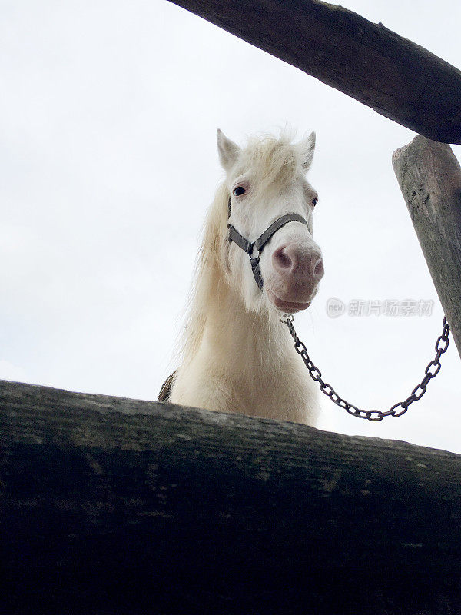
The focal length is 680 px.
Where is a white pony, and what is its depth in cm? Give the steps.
Position in the image: (247, 296)
Edge pixels: (237, 411), (270, 137)
Size in the image = √((270 - 237)² + (411 - 137)²) = 276 px
Real size ≈ 75.0 cm
Depth = focal length × real size / size in the image = 680 × 75.0 / 276 = 184.8 cm
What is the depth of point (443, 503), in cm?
95.3
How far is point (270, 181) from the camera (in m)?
1.846
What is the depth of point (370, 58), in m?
1.251
